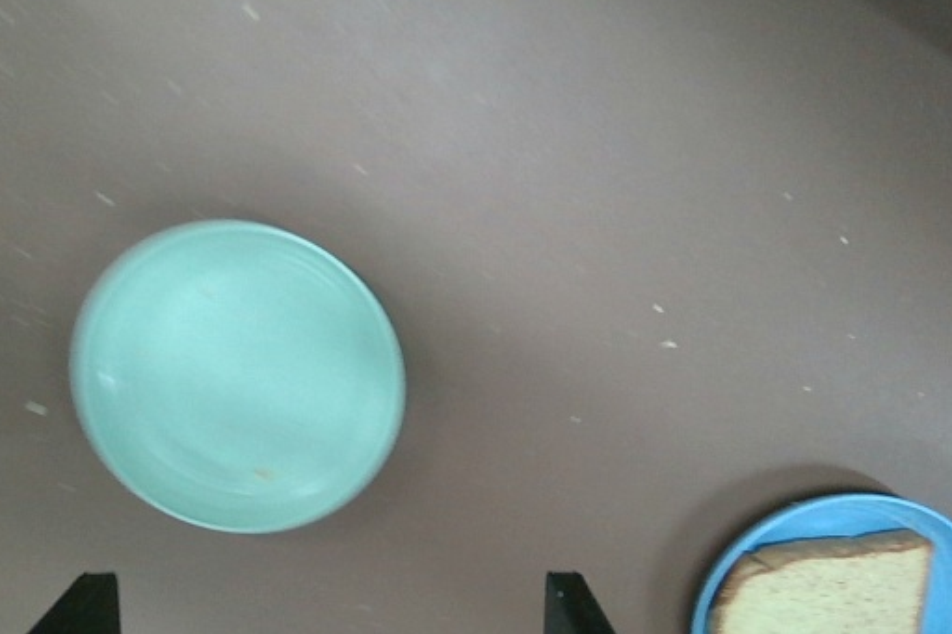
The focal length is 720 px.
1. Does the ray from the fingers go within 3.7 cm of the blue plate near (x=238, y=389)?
no
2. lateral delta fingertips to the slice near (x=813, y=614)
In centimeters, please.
Estimate: 29.6 cm right.
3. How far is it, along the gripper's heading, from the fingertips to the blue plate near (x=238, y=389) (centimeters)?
29.5 cm more.
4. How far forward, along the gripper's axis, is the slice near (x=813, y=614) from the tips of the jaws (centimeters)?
Close to 29.5 cm.
